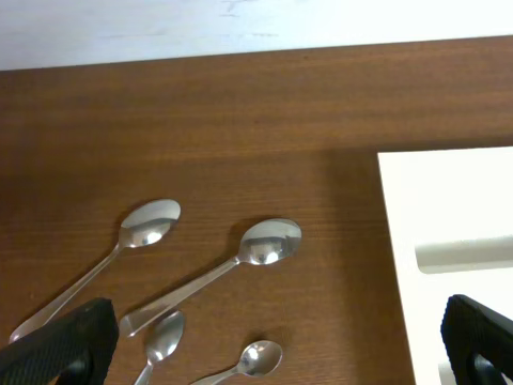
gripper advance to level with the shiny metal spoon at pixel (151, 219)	22.7 cm.
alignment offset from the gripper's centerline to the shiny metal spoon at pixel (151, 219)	Left by 13.0 cm, down by 10.3 cm.
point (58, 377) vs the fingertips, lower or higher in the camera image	Lower.
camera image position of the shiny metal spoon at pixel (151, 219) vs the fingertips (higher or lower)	Higher.
